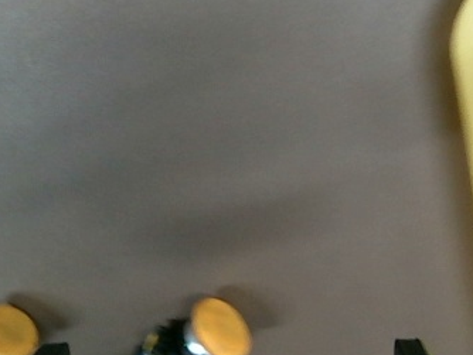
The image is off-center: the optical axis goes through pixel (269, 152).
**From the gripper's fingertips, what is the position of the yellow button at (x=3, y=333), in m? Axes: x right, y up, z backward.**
(-0.141, -0.044, -0.148)

